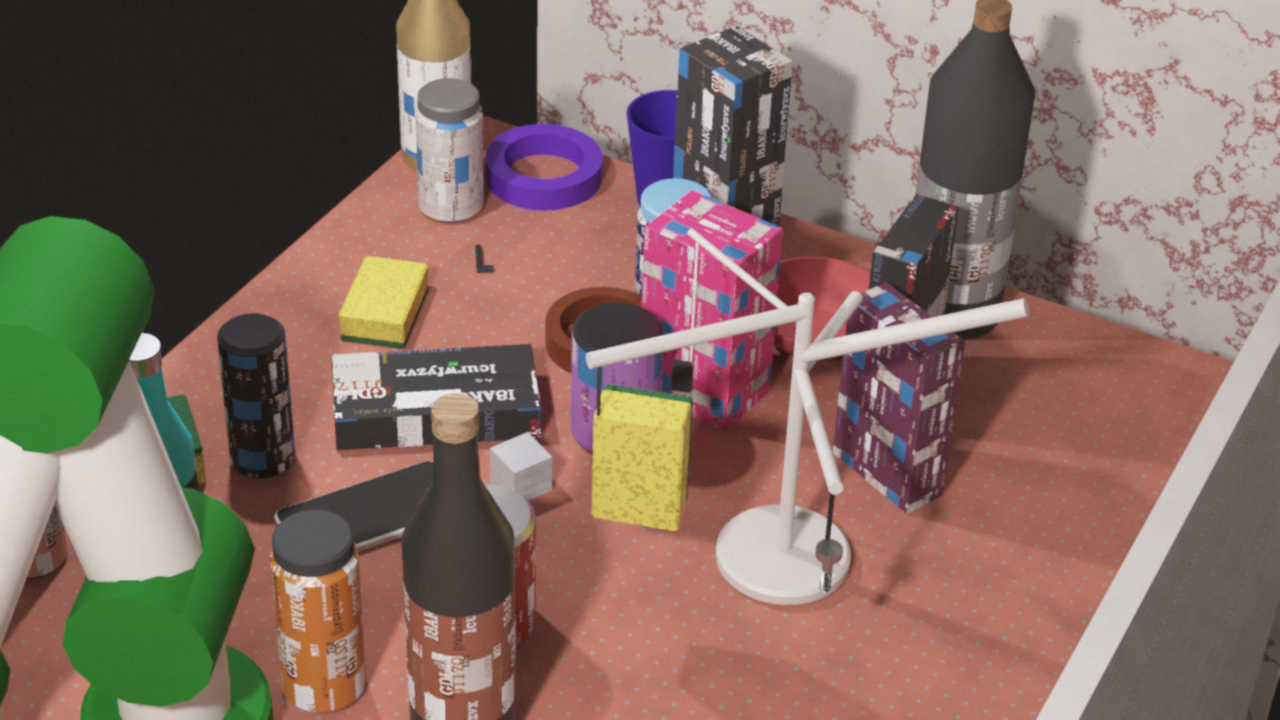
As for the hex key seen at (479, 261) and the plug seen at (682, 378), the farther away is the hex key.
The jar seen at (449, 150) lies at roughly 2.13 meters from the camera.
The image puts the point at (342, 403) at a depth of 1.92 meters.
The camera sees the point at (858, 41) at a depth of 2.30 meters.
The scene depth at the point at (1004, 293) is 2.12 meters.
